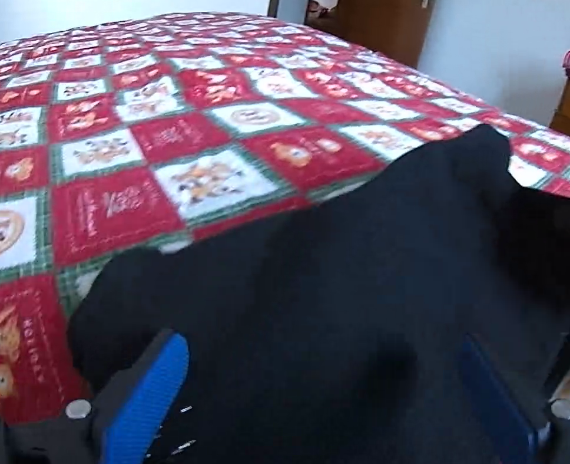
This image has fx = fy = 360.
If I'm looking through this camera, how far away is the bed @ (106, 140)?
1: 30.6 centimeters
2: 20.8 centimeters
1: 30.6 centimeters
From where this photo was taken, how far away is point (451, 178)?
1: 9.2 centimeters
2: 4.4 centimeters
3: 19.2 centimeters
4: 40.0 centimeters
3: 19.2 centimeters
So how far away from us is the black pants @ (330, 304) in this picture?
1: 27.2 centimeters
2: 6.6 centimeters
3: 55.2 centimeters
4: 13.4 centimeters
4: 13.4 centimeters
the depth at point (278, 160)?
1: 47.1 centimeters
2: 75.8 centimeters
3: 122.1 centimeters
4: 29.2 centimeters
4: 29.2 centimeters
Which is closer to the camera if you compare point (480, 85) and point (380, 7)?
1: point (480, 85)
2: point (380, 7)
1: point (480, 85)
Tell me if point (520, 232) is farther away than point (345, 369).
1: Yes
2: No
1: Yes
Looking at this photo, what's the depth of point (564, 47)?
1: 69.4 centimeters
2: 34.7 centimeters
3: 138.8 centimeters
3: 138.8 centimeters
